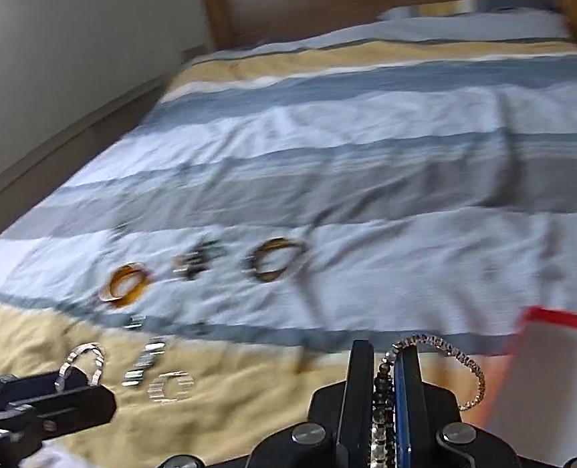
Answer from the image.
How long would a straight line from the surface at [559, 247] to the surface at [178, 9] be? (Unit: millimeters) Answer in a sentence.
The surface at [559, 247] and the surface at [178, 9] are 2333 mm apart.
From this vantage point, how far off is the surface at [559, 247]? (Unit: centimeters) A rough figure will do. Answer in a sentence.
The surface at [559, 247] appears at a camera distance of 36 cm.
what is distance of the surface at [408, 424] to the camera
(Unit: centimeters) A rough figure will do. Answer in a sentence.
The distance between the lens and the surface at [408, 424] is 8 cm.
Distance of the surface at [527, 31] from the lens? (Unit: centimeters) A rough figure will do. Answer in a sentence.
The distance between the lens and the surface at [527, 31] is 120 cm.
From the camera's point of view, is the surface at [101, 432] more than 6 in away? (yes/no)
Yes
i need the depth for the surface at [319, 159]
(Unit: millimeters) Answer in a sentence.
Relative to the camera, the surface at [319, 159] sits at a depth of 726 mm.
